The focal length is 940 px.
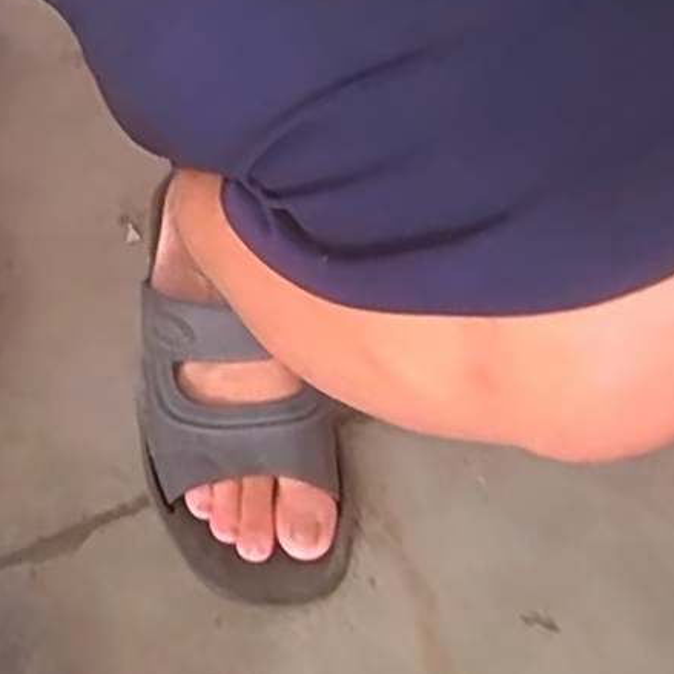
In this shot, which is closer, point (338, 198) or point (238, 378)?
point (338, 198)

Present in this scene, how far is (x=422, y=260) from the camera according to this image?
182 millimetres

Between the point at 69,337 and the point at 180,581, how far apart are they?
17.2cm

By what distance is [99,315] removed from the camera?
586 millimetres

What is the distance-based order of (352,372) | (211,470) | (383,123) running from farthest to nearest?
(211,470) → (352,372) → (383,123)

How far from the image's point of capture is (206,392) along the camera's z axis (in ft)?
1.692

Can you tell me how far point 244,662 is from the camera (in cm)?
49.7

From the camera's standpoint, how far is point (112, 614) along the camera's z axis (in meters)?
0.497

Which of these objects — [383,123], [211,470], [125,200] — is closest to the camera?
[383,123]

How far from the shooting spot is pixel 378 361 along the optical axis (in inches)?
8.81

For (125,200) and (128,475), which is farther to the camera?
(125,200)

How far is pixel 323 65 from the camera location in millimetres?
193

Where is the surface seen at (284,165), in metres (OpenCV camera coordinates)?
(-0.012, -0.038, 0.206)

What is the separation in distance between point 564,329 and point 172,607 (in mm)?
379

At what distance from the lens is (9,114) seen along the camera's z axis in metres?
0.638

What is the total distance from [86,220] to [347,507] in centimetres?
25.9

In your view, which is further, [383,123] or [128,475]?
[128,475]

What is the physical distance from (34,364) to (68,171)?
0.474 ft

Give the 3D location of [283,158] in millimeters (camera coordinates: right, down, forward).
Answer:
(-12, -40, 206)

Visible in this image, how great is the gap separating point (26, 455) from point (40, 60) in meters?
0.300

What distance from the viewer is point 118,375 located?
1.869ft

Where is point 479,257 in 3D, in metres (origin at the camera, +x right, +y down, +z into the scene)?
(0.026, -0.015, 0.173)

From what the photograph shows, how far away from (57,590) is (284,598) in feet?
0.407
